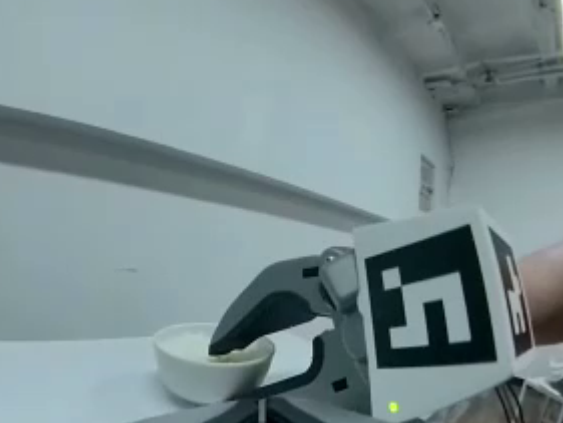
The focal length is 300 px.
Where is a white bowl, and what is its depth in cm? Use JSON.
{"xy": [197, 375], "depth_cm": 19.8}
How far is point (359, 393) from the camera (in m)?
0.159
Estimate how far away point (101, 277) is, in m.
1.084
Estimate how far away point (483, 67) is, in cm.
217.8
